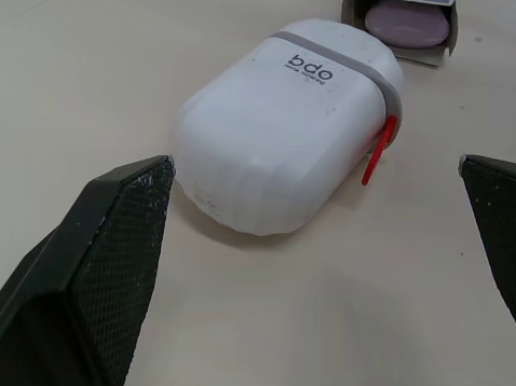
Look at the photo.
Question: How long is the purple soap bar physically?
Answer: 4.4 centimeters

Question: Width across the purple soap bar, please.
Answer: 2.3 centimeters

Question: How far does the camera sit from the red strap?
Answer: 15.7 centimeters

